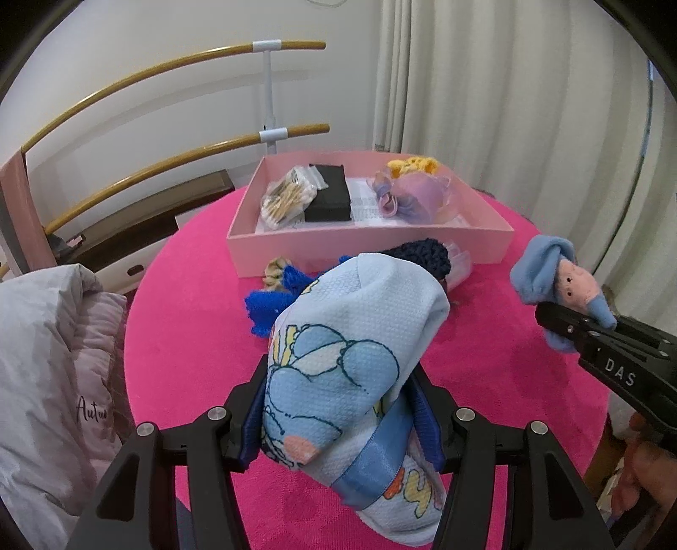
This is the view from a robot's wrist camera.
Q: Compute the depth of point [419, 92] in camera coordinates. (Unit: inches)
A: I'd say 42.6 inches.
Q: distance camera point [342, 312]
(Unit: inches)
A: It's about 3.4 inches away.
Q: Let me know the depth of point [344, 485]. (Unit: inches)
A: Its depth is about 3.0 inches.
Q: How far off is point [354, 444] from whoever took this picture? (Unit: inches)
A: 3.2 inches or so.
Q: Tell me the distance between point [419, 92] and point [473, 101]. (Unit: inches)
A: Just about 13.5 inches.
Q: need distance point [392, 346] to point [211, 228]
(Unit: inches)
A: ~15.1 inches
